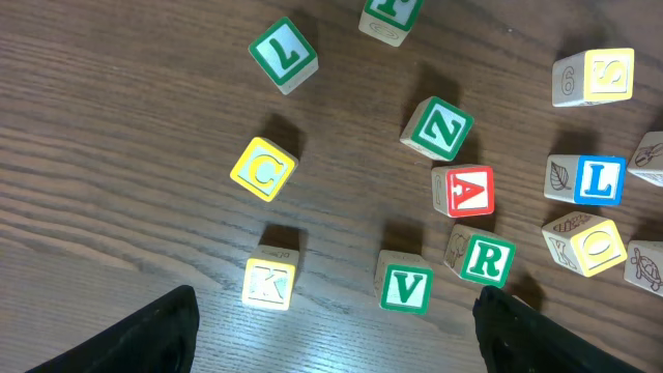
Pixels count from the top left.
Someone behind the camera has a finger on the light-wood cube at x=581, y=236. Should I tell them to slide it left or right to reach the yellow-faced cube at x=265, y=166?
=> left
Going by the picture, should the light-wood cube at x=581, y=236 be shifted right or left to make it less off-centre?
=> left
